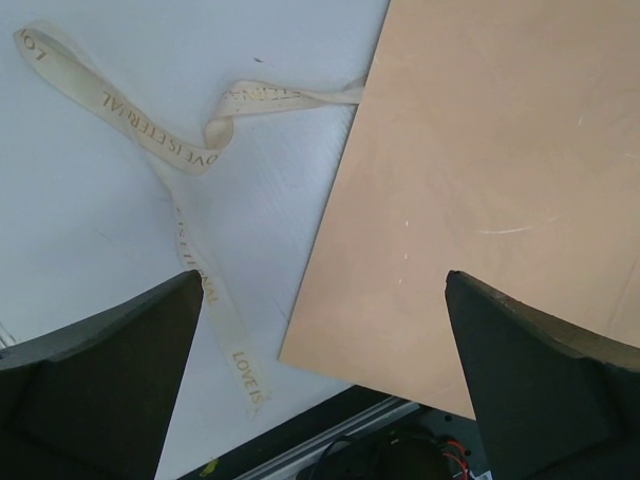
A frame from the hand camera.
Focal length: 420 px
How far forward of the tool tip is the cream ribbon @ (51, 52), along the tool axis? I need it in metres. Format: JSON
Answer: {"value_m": 0.198}
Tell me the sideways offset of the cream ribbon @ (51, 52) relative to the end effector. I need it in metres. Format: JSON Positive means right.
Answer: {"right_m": -0.197}
